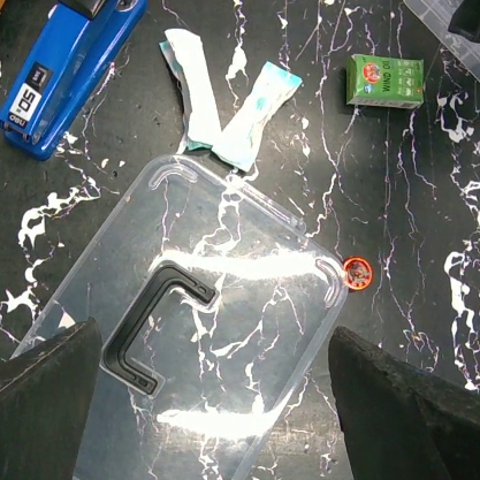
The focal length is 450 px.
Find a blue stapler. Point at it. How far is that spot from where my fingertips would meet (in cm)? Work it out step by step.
Where the fingertips would meet: pixel (211, 337), depth ~ 14.9 cm
Blue stapler: pixel (85, 33), depth ~ 27.7 cm
Forward = object depth - fingertip depth = 27.7 - 14.9 = 12.8 cm
Right of the fingertips ~ -8.0 cm
Down from the fingertips ~ -17.1 cm
Total distance = sqrt(forward**2 + right**2 + down**2) = sqrt(12.8**2 + (-8.0)**2 + (-17.1)**2) = 22.8 cm
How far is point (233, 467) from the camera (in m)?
0.313
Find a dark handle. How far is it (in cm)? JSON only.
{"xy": [170, 276], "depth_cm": 29.4}
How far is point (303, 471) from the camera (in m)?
0.321
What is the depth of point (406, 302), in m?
0.348
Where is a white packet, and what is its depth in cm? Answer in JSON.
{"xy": [237, 146], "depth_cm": 32.6}
